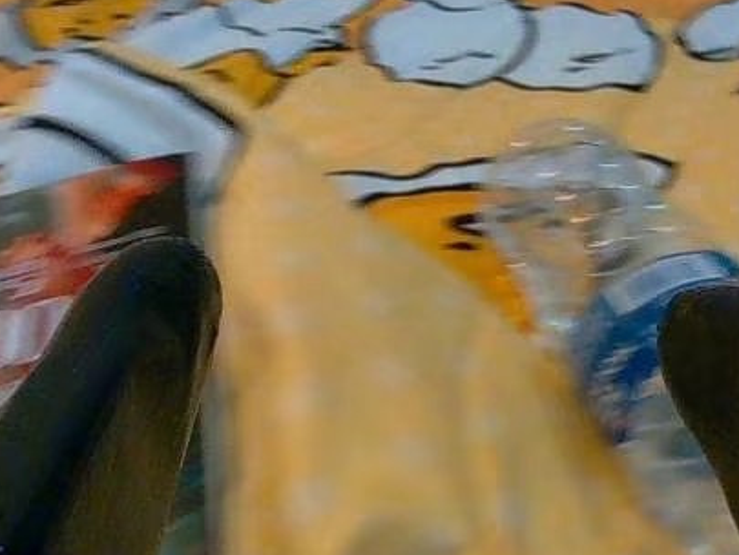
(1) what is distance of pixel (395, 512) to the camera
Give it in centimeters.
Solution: Somewhere near 17.7 cm.
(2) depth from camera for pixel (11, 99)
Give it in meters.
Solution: I'd estimate 0.441 m.
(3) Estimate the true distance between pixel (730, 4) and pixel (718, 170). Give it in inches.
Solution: 8.7 in or so.
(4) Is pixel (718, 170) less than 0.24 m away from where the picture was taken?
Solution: no
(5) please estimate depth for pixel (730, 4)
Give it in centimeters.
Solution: 46.7 cm, roughly.
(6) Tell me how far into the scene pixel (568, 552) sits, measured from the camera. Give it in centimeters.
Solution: Roughly 17.4 cm.
